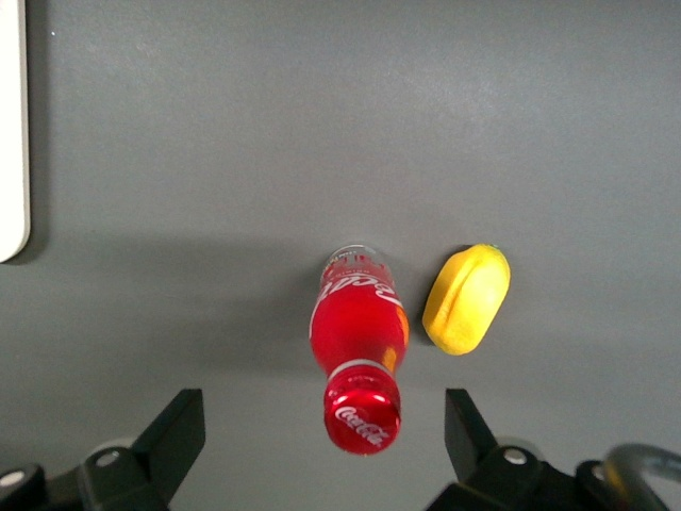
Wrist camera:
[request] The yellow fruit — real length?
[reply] It's 7.8 centimeters long.
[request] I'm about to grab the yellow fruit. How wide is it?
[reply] Close to 4.7 centimeters.
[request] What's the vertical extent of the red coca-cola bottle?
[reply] I'd say 18.2 centimeters.
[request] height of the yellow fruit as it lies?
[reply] It stands 4.6 centimeters high.
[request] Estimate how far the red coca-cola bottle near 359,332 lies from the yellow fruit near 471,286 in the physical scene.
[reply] I get 12.5 centimeters.
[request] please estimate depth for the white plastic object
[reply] Roughly 28.9 centimeters.
